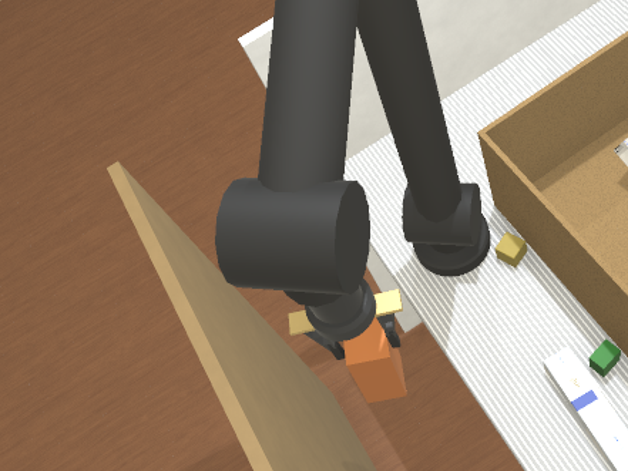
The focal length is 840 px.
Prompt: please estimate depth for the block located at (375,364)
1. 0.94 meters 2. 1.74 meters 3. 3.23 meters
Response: 1

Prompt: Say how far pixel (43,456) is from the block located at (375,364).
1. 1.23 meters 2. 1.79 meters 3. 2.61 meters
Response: 2

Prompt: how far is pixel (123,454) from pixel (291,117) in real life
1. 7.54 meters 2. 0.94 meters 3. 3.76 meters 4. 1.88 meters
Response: 4

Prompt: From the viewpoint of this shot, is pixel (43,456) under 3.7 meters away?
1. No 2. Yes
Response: 2

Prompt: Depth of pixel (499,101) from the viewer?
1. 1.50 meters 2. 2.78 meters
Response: 1

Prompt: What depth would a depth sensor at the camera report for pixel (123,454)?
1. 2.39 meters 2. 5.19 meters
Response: 1

